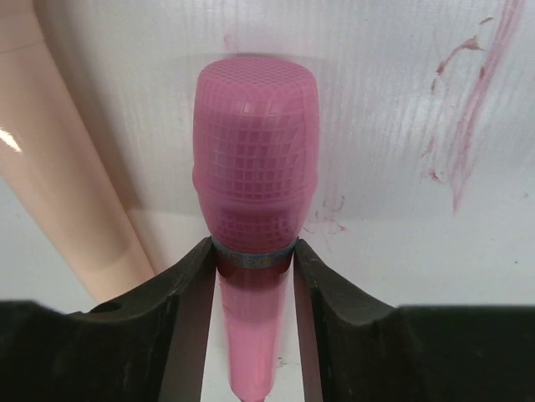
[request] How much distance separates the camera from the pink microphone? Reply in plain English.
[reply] From where the picture was taken, the pink microphone is about 9.7 cm away.
